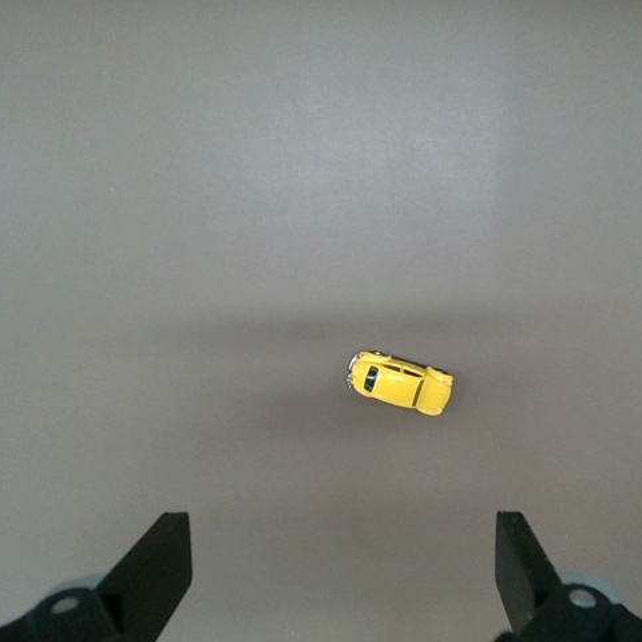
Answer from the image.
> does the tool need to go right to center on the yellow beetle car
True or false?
true
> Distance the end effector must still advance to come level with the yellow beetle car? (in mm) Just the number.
351
